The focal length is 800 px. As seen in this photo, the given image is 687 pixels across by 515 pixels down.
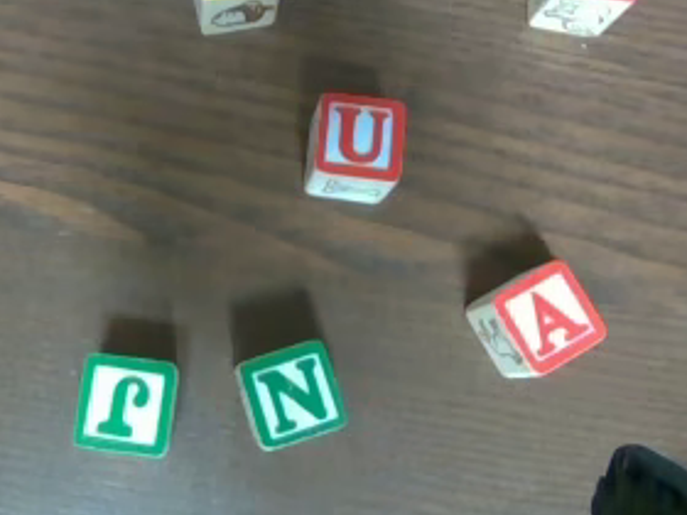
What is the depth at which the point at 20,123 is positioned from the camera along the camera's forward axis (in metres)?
0.291

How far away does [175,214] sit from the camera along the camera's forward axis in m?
0.295

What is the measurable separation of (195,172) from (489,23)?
13.5 cm

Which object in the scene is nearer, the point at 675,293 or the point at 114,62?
the point at 114,62

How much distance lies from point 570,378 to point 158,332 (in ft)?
0.498

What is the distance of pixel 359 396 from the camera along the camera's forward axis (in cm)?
29.5

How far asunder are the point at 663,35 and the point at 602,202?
0.078 meters

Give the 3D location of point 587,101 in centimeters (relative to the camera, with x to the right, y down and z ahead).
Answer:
(9.6, -6.3, 33.2)

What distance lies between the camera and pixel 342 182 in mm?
285

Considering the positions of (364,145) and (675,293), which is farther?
(675,293)

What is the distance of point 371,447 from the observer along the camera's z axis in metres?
0.293

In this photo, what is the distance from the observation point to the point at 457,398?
301mm

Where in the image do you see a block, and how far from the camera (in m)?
(536,315), 0.280 m

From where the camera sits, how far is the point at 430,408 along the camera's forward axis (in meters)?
0.299

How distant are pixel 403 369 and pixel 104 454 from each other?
0.112 meters

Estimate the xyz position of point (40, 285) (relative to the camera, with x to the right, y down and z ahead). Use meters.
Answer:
(-0.111, 0.011, 0.282)

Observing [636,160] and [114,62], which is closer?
[114,62]

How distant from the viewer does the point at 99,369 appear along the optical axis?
251 millimetres
